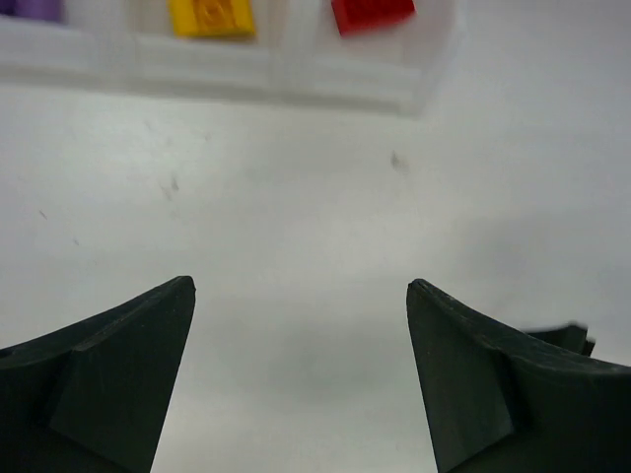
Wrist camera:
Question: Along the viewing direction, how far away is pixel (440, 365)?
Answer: approximately 0.109 meters

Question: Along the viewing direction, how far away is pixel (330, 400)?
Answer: approximately 0.342 meters

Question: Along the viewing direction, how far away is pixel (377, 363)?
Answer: approximately 0.352 meters

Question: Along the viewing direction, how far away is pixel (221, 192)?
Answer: approximately 0.314 meters

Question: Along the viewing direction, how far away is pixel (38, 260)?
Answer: approximately 0.284 meters

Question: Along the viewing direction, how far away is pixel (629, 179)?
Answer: approximately 0.419 meters

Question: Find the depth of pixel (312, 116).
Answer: approximately 0.330 meters

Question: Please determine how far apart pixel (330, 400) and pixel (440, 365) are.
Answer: approximately 0.256 meters

